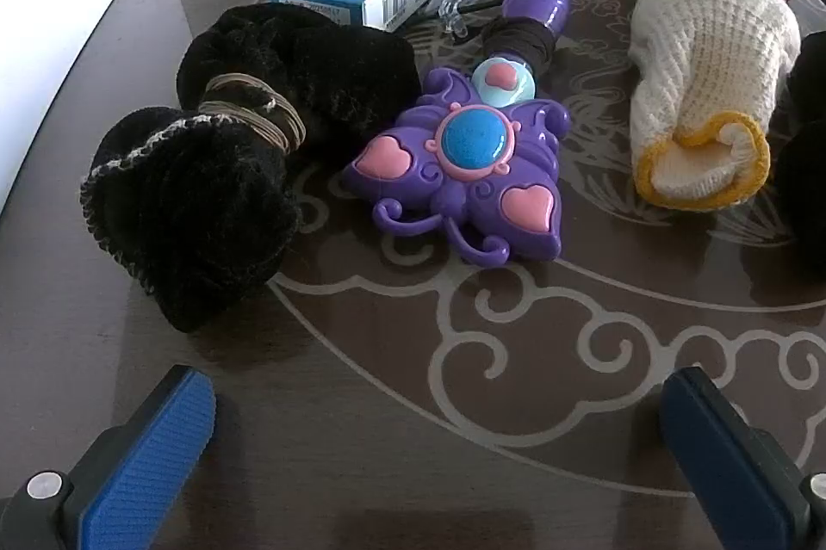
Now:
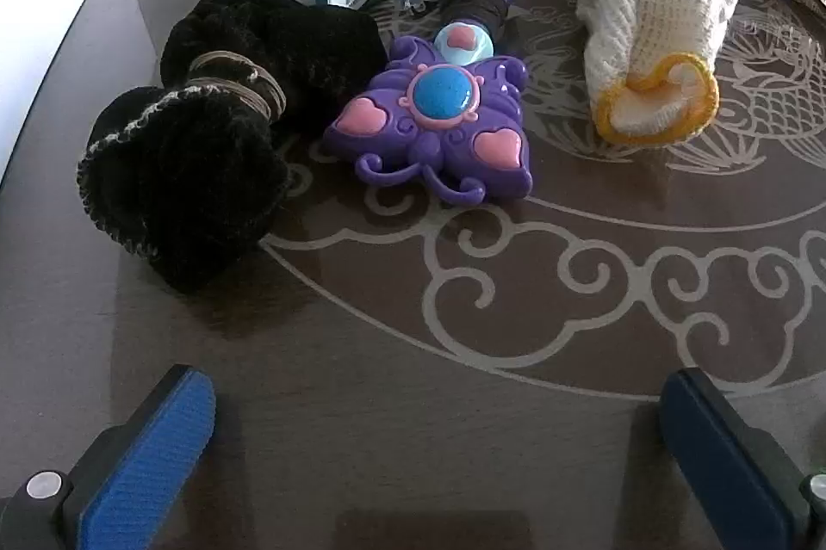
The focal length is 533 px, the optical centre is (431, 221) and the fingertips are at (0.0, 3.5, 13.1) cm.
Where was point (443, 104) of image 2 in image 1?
[473, 152]
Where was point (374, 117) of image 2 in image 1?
[397, 160]
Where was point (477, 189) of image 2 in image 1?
[500, 250]
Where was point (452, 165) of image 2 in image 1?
[477, 220]
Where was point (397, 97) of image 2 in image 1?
[424, 139]
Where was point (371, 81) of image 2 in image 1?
[399, 116]
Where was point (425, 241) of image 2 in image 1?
[440, 298]
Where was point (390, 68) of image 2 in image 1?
[421, 103]
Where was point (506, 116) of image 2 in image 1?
[539, 170]
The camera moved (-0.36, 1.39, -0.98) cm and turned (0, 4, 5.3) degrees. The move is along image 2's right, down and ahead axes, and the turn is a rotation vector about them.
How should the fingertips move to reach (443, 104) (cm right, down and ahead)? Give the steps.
In image 1: (473, 152)
Lens distortion: small
Without the rotation = (473, 152) rotated by (0, -4, -5.3) degrees = (429, 150)
Shift in y = 150 − 104 = 46 px
Pixels from centre = 150 − 221 = -71 px
Depth = (focal length × move down − pixels from centre × move ahead) / shift = (533 × 1.39 − (-71) × (-0.98)) / 46 = (740.87 − 69.58) / 46 = 671.29 / 46 = 14.6 cm
Right of the camera = (x − centre x) × depth / focal length = (443 − 431) × 14.6 / 533 = 0.3 cm
Down from the camera = (y − centre y) × depth / focal length = (104 − 221) × 14.6 / 533 = -3.2 cm
From the fingertips = (right, down, depth) − fingertips = (0.3, -3.2, 14.6) − (0.0, 3.5, 13.1) = (0.3, -6.7, 1.5) cm
Between the fingers? no
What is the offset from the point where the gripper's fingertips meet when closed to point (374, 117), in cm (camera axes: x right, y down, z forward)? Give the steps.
In image 1: (397, 160)
Lens distortion: small
Without the rotation = (397, 160) rotated by (0, -4, -5.3) degrees = (354, 165)
Shift in y = 165 − 117 = 48 px
Pixels from centre = 165 − 221 = -56 px
Depth = (focal length × move down − pixels from centre × move ahead) / shift = (533 × 1.39 − (-56) × (-0.98)) / 48 = (740.87 − 54.88) / 48 = 685.99 / 48 = 14.3 cm
Right of the camera = (x − centre x) × depth / focal length = (374 − 431) × 14.3 / 533 = -1.5 cm
Down from the camera = (y − centre y) × depth / focal length = (117 − 221) × 14.3 / 533 = -2.8 cm
From the fingertips = (right, down, depth) − fingertips = (-1.5, -2.8, 14.3) − (0.0, 3.5, 13.1) = (-1.5, -6.3, 1.2) cm
Between the fingers? no
